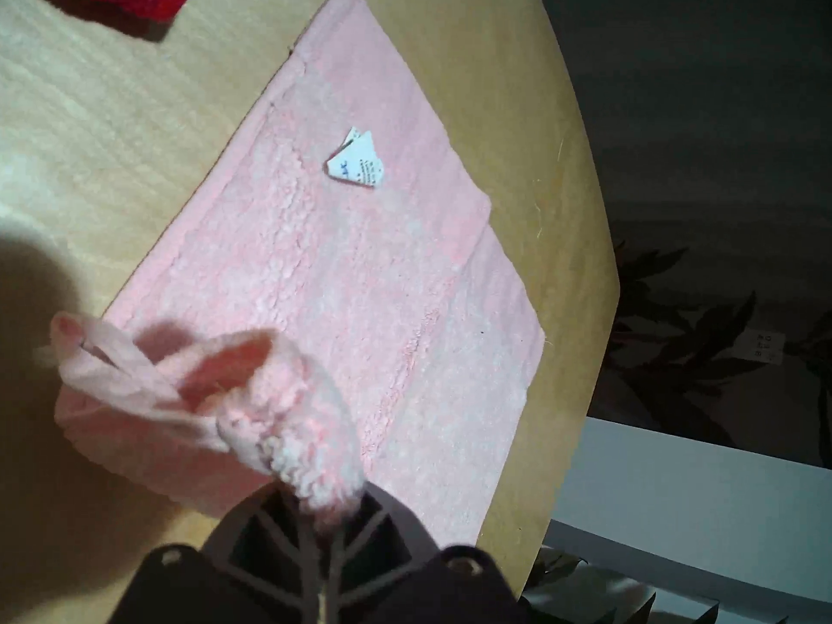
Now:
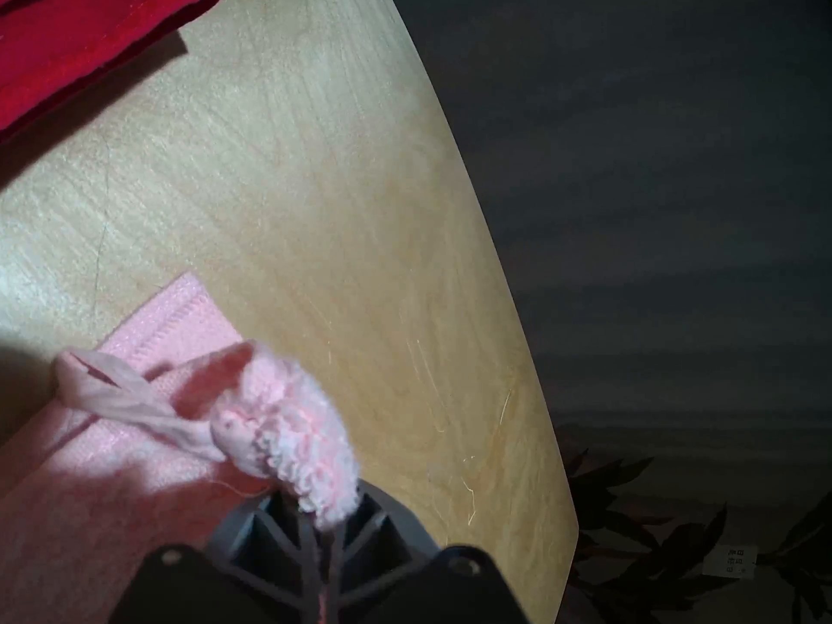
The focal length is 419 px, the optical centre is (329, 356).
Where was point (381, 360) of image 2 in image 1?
[474, 70]
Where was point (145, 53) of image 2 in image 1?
out of view
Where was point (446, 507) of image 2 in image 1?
[523, 212]
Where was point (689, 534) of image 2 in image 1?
[719, 317]
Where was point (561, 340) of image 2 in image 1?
[600, 129]
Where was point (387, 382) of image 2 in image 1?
[480, 89]
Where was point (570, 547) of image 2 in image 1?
[612, 300]
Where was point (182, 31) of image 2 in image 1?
out of view
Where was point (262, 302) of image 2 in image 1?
[396, 4]
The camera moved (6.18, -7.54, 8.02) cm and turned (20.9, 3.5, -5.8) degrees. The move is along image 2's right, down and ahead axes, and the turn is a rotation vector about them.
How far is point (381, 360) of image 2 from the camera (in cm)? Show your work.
In image 1: (474, 70)
Lens distortion: too large to triangulate
Estimated depth ≈ 22.3 cm
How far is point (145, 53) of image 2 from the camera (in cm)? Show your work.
In image 1: out of view, so can't triangulate
Estimated depth ≈ 13.1 cm
